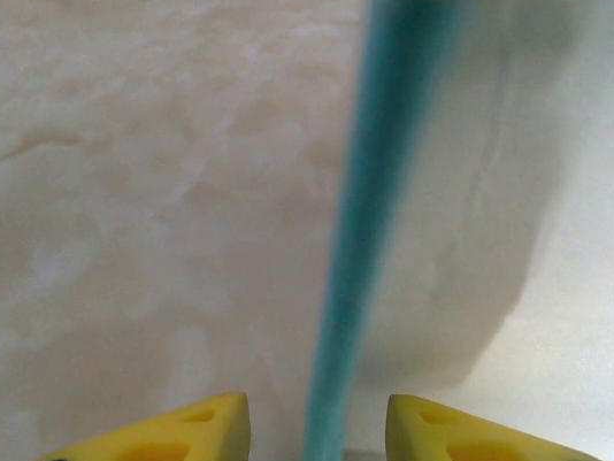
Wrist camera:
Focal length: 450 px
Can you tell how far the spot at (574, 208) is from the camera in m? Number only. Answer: 0.169
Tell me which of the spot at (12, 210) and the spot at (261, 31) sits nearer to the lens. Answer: spot at (12, 210)
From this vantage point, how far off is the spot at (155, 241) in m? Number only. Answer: 0.155
